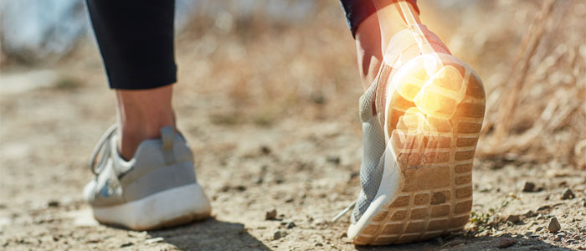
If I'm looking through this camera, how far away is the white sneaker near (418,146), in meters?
It's 0.944 meters away.
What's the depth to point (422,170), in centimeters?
95.1 centimeters, roughly.
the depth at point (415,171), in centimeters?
Looks like 95.0 centimeters.
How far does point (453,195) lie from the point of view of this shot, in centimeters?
Roughly 97.3 centimeters.
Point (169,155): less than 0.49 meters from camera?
no
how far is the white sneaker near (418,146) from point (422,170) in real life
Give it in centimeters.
Roughly 2.7 centimeters in a straight line.
